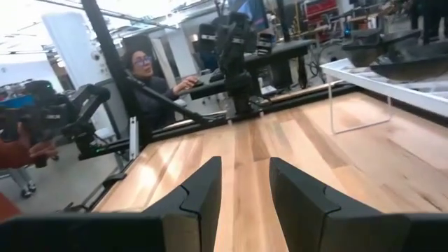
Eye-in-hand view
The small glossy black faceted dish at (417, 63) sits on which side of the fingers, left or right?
right
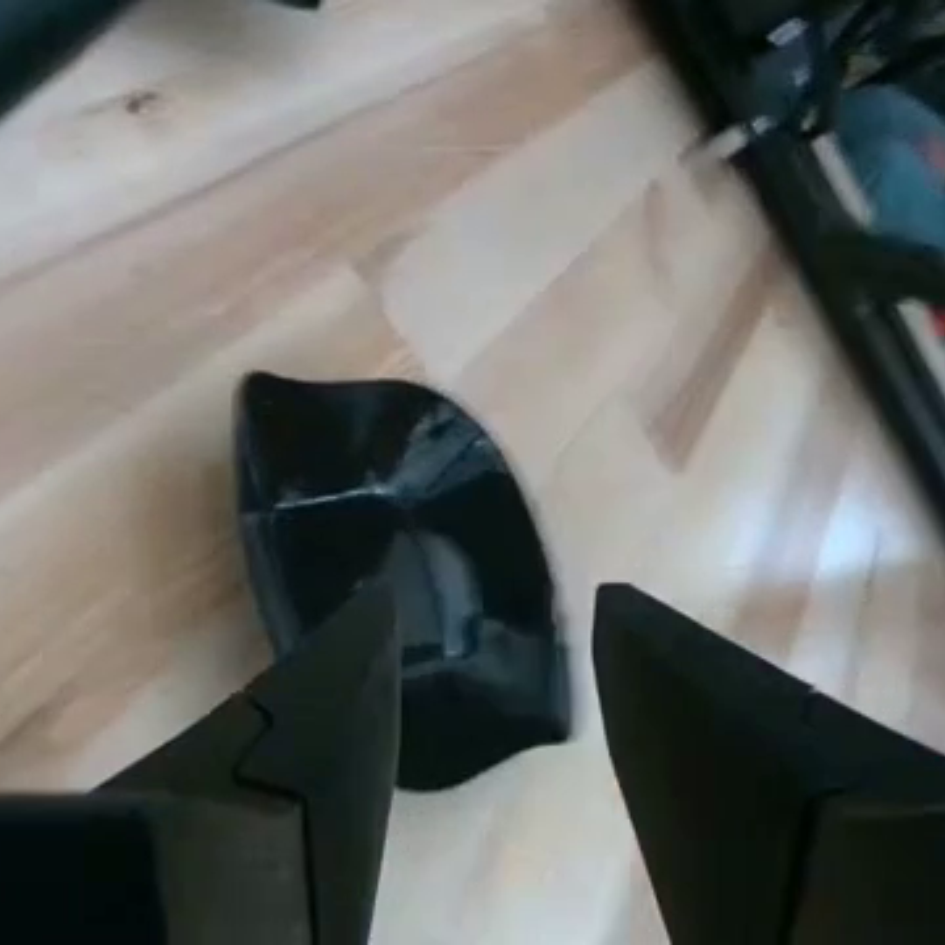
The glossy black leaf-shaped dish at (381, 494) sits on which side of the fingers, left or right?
left
